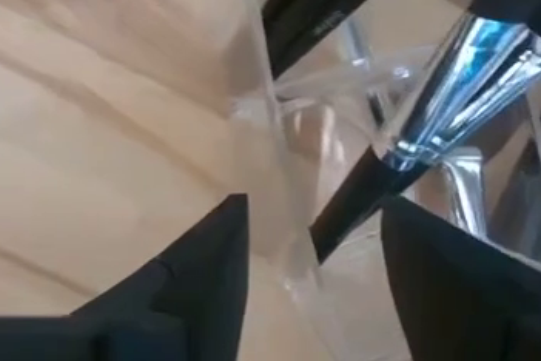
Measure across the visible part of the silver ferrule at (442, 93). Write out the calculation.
Actual span ≈ 4.4 cm
Edge pixels: (388, 166), (497, 22)
Span in the image = √((497 - 388)² + (166 - 22)²) = 181 px
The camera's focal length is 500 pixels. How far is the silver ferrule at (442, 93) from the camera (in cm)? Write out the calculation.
Depth = focal length · actual span / span in the image = 500 · 4.4 / 181 = 12.2 cm
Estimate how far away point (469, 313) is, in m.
0.07
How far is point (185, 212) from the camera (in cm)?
19.0
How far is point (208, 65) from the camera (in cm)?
19.0
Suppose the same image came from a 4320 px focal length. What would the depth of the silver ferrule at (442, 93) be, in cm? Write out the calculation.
Depth = focal length · actual span / span in the image = 4320 · 4.4 / 181 = 105.0 cm
